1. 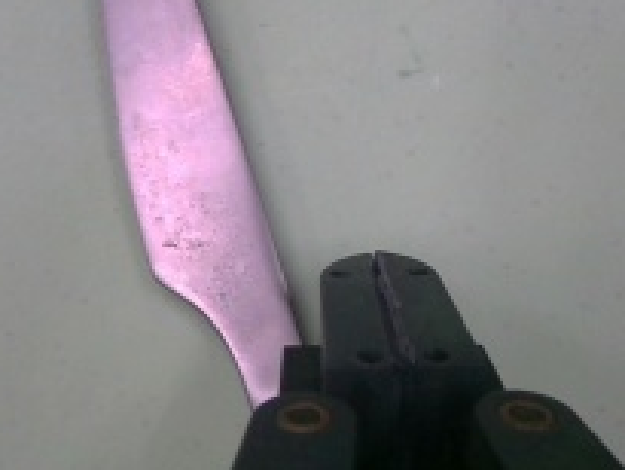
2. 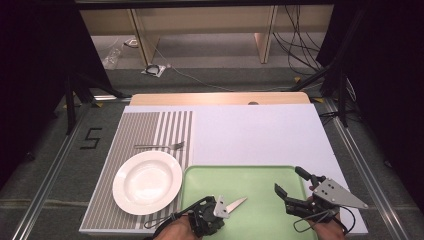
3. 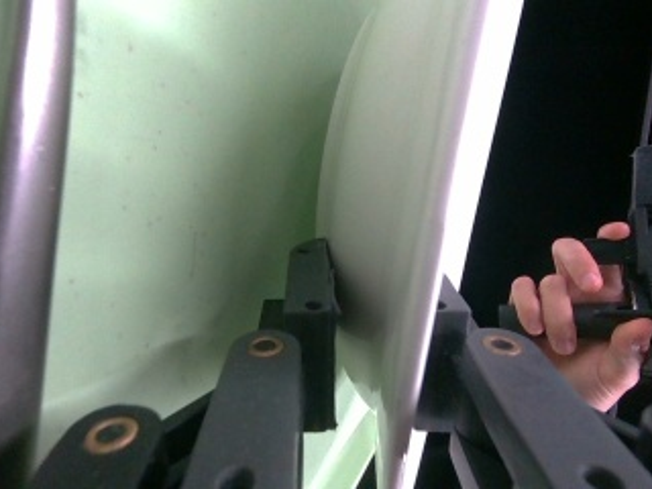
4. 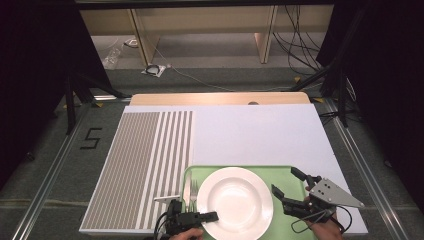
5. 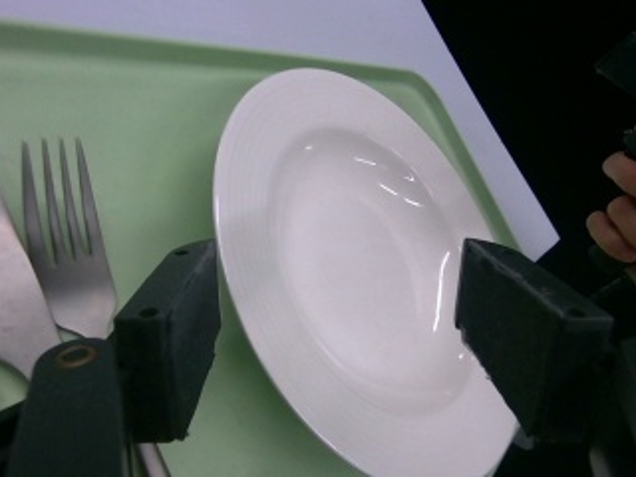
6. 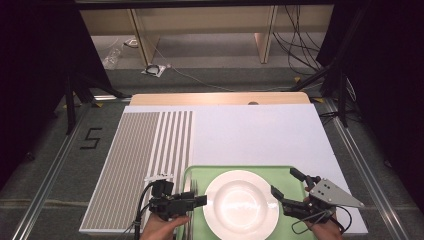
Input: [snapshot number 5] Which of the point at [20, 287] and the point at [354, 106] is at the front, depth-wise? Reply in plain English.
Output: Of the point at [20, 287] and the point at [354, 106], the shallower in depth is the point at [20, 287].
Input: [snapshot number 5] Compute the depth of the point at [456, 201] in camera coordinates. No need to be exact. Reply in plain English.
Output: The point at [456, 201] sits 29 cm from the camera.
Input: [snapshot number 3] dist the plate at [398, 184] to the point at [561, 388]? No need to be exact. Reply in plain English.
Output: The distance of the plate at [398, 184] from the point at [561, 388] is about 4 cm.
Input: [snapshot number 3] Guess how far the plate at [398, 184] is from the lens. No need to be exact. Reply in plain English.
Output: The distance between the lens and the plate at [398, 184] is 7 cm.
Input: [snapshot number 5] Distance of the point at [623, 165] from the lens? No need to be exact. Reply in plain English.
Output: The distance from the camera to the point at [623, 165] is 28 cm.
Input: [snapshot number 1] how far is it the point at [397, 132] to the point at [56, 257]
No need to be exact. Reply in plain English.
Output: From the point at [397, 132] to the point at [56, 257] it is 6 cm.
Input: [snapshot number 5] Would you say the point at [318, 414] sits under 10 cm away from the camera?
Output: No.
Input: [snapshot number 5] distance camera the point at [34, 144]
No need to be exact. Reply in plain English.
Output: The distance between the camera and the point at [34, 144] comes out to 15 cm.
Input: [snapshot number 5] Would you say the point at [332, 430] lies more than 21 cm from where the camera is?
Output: No.
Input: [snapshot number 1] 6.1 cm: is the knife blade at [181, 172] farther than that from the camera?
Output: Yes.
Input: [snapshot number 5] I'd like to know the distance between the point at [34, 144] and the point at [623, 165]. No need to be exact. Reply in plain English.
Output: The distance of the point at [34, 144] from the point at [623, 165] is about 33 cm.
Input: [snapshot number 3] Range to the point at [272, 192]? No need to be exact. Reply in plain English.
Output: In camera coordinates, the point at [272, 192] has a depth of 11 cm.
